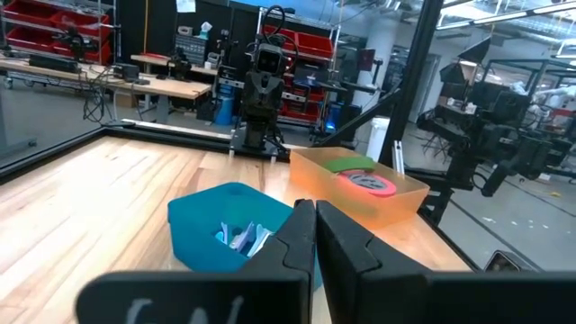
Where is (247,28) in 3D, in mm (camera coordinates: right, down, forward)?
(-603, -1900, 4035)

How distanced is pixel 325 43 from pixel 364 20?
2.030 feet

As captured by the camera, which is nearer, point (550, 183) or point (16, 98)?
point (16, 98)

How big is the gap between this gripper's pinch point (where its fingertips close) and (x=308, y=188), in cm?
50.7

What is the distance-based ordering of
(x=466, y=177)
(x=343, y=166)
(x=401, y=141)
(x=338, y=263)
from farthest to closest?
(x=466, y=177), (x=401, y=141), (x=343, y=166), (x=338, y=263)

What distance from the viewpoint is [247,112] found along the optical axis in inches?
27.99

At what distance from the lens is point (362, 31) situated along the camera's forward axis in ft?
13.420

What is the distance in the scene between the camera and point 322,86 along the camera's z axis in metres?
3.730

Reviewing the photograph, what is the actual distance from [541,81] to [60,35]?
5260 millimetres

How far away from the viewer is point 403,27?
400.4cm

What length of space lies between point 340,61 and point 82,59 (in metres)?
3.119

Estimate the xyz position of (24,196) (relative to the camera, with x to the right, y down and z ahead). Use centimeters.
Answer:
(-37.9, 4.5, 41.1)

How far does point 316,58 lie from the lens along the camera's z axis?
4236 millimetres

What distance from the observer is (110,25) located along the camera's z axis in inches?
157.71

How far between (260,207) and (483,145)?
0.648 metres

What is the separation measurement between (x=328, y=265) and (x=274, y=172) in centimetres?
61.0

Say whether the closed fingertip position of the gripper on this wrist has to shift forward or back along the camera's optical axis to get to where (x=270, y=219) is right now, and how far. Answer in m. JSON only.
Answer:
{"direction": "forward", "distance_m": 0.297}

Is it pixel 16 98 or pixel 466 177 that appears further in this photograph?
pixel 16 98

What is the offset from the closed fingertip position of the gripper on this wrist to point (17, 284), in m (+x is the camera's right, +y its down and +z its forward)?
(-0.270, 0.095, 0.166)

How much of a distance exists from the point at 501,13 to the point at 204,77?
4072 mm

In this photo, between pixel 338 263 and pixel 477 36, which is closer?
pixel 338 263

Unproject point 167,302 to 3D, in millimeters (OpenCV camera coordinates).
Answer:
(-15, 17, 35)

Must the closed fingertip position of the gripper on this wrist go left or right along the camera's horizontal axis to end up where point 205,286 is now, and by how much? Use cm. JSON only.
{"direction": "left", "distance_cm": 2.0}

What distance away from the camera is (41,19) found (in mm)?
3601

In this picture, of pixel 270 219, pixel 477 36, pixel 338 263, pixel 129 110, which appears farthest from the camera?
pixel 477 36

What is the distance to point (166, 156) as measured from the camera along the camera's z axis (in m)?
0.655

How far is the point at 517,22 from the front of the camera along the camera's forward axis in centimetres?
383.6
